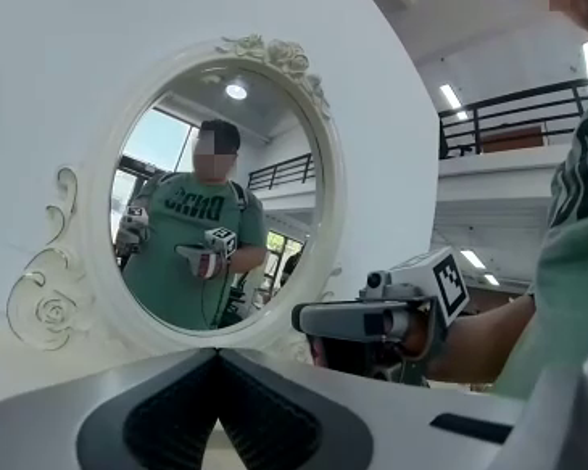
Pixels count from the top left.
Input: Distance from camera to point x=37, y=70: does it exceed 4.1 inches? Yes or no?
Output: yes
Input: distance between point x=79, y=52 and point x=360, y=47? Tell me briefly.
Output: Close to 30.1 inches.
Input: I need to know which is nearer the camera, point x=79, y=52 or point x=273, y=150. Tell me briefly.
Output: point x=79, y=52
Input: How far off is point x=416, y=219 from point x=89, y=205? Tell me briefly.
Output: approx 38.7 inches
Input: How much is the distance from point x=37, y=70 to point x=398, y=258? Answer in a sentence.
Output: It's about 40.6 inches.
